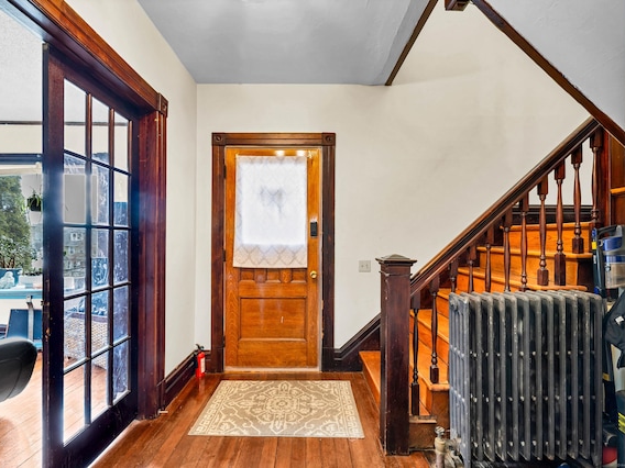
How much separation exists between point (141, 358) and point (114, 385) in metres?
0.24

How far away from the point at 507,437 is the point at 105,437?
2167mm

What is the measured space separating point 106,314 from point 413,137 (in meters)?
2.84

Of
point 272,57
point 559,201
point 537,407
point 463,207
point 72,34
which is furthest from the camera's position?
point 463,207

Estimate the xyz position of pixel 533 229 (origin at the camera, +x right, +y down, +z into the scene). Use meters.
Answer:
(1.60, -0.04, 2.66)

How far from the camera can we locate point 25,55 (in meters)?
2.70

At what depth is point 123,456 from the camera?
1.94 meters

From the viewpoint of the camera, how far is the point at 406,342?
205cm

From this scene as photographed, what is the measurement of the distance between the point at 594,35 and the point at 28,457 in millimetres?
3334

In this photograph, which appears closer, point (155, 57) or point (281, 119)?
point (155, 57)

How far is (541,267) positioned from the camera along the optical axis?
219 centimetres

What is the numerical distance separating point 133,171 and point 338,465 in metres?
2.15

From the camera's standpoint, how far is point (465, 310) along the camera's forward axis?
1.82 m

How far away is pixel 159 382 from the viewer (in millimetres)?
2424

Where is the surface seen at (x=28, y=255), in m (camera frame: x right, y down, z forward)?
(-3.22, 0.24, 3.98)

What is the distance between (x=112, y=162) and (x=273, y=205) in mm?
1454

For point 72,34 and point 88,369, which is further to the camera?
point 88,369

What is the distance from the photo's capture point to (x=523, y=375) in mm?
1828

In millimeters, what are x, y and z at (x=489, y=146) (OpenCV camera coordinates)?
(1639, -813, 3378)

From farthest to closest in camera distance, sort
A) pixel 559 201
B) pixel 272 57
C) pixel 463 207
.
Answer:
pixel 463 207, pixel 272 57, pixel 559 201

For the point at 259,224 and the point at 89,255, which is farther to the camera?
the point at 259,224

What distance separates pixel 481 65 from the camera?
11.2 ft

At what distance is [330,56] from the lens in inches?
110
